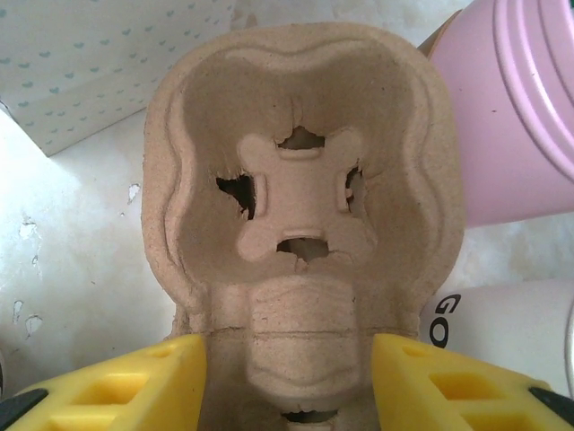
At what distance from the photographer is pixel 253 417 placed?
0.373 ft

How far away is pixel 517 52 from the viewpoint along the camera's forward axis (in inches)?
4.49

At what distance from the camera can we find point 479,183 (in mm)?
149

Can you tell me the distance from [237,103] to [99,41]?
2.14 inches

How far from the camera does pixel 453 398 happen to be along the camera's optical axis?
0.072m

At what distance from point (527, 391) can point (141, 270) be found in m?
0.179

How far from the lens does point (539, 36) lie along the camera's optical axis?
10.7 centimetres

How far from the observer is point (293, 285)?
0.110m

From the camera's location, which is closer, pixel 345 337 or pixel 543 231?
pixel 345 337

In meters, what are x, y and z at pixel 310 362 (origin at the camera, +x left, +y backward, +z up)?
(-0.007, -0.103, -0.042)

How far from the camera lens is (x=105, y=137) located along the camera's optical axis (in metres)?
0.197

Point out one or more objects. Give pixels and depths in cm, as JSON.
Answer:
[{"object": "white paper gift bag", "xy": [99, 63], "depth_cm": 14.0}, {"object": "moulded brown pulp cup carrier", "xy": [300, 206], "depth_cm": 15.5}, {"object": "pink plastic cup", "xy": [512, 117], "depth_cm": 12.1}]

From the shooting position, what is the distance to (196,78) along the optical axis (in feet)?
0.413

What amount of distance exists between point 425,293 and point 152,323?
14.6 cm

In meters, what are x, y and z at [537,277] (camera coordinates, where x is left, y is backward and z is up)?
(-0.212, -0.295, -0.049)

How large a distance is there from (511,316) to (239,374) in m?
0.149

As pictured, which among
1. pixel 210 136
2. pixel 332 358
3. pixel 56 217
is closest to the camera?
pixel 332 358

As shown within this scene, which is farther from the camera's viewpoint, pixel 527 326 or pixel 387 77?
pixel 527 326
